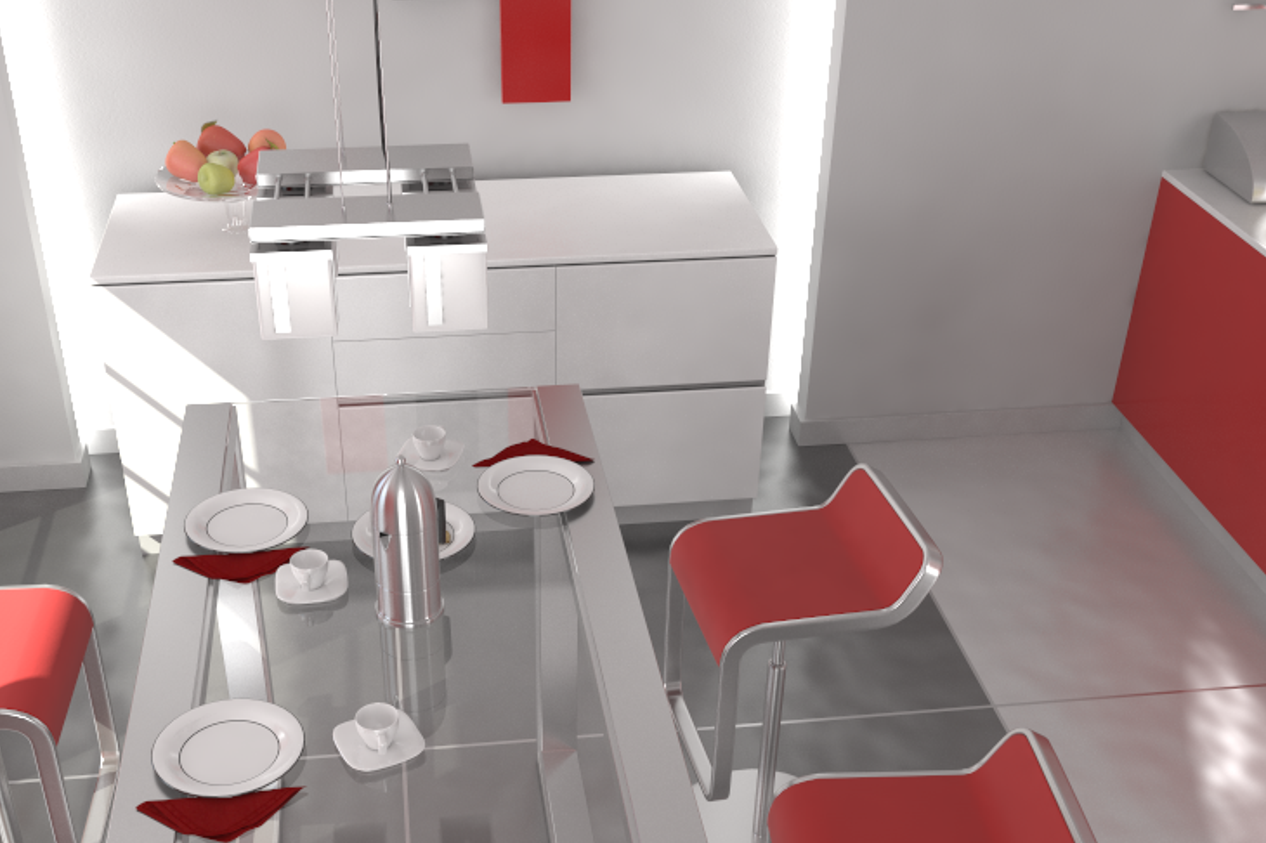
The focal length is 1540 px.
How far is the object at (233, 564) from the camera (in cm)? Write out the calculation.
Edges: (174, 559), (309, 549)
Real span: about 23.0 cm
Span in pixels = sqrt((309 - 174)^2 + (559 - 549)^2) = 135 px
Depth = focal length * real span / span in pixels = 1540 * 23.0 / 135 = 262.4 cm
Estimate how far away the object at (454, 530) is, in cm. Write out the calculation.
Edges: (354, 543), (474, 524)
Real span: about 21.3 cm
Span in pixels = sqrt((474 - 354)^2 + (543 - 524)^2) = 121 px
Depth = focal length * real span / span in pixels = 1540 * 21.3 / 121 = 271.1 cm
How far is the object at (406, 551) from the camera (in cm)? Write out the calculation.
Edges: (406, 459), (406, 626)
Real span: about 26.6 cm
Span in pixels = 626 - 459 = 167 px
Depth = focal length * real span / span in pixels = 1540 * 26.6 / 167 = 245.3 cm
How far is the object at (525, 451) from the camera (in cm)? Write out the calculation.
Edges: (474, 463), (593, 460)
Real span: about 22.7 cm
Span in pixels = sqrt((593 - 474)^2 + (463 - 460)^2) = 119 px
Depth = focal length * real span / span in pixels = 1540 * 22.7 / 119 = 293.8 cm
